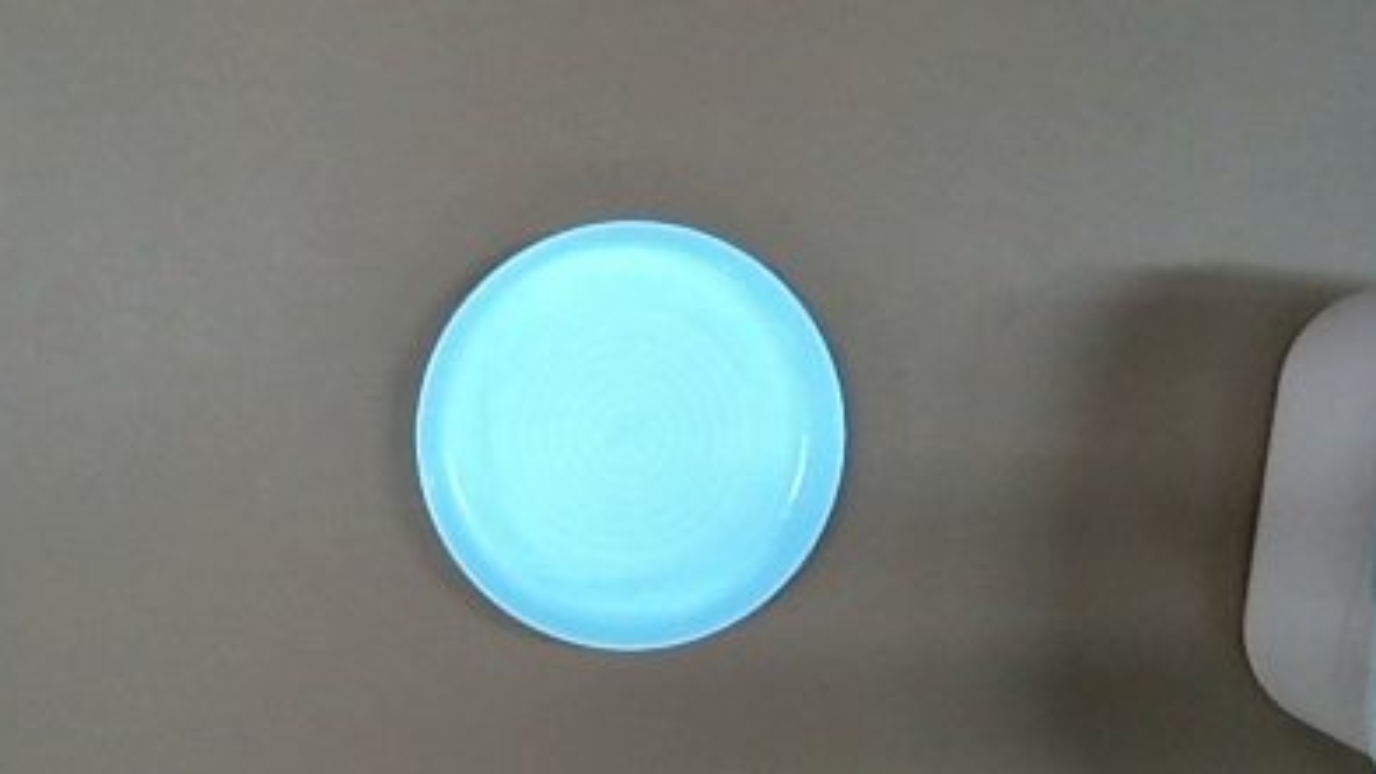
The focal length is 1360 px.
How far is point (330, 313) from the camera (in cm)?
59.9
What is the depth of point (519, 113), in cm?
59.7
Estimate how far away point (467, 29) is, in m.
0.594
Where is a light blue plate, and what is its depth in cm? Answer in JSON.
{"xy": [635, 432], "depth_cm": 60.0}
